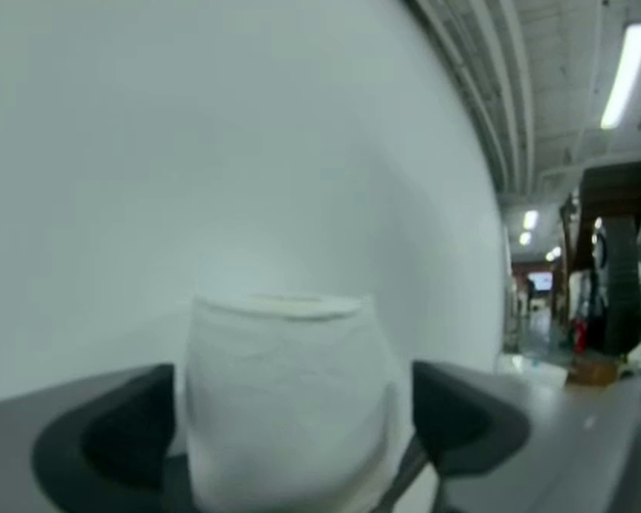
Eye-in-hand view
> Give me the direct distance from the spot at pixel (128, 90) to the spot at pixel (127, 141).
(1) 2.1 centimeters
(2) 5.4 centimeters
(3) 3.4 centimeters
(3)
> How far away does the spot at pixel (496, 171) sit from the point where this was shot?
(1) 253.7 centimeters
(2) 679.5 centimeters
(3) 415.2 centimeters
(1)
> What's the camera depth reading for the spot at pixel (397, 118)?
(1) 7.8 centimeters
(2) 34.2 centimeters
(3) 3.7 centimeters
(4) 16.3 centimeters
(2)
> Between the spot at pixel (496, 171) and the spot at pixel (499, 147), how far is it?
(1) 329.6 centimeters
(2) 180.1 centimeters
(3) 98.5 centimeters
(3)
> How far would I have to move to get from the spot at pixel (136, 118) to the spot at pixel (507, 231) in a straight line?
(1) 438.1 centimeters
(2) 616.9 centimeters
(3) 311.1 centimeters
(1)
